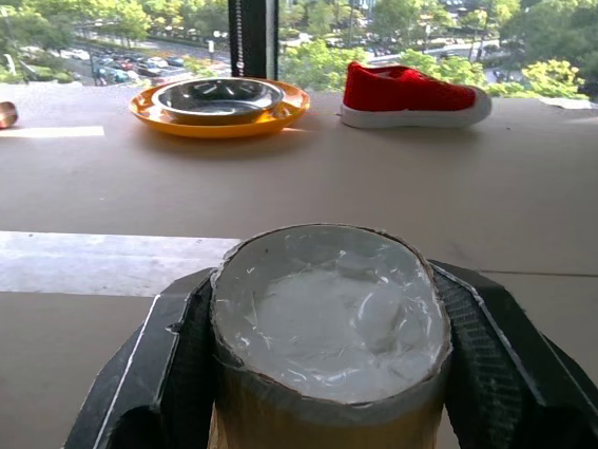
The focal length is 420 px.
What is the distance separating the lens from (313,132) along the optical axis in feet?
1.363

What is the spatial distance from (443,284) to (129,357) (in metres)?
0.061

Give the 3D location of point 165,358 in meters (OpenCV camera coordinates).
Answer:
(-0.021, 0.021, 0.064)

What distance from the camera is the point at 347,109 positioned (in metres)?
0.449

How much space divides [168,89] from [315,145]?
0.205m

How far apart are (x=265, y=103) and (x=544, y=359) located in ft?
1.463

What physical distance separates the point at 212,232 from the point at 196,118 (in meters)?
0.196

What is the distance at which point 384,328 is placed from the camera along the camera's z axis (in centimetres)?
8.0

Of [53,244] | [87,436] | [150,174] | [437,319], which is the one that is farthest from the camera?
[150,174]

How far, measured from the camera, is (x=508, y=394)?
2.54 inches

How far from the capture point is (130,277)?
218 millimetres

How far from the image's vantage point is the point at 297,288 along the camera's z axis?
0.293 feet

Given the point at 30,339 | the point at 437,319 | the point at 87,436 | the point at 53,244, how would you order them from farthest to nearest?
the point at 53,244, the point at 30,339, the point at 437,319, the point at 87,436

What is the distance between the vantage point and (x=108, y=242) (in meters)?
0.246

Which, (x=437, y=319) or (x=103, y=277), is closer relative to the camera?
(x=437, y=319)

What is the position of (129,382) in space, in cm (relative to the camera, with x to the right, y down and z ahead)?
(-2.5, 2.3, 6.1)

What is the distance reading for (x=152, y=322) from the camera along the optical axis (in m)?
0.071

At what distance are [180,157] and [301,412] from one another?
12.61 inches

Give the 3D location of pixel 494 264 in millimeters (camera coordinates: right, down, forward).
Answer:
(102, 21, 226)

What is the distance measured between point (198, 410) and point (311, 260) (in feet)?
0.131

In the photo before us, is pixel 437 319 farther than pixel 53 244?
No

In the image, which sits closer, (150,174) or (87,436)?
(87,436)

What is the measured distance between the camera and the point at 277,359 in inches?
2.87
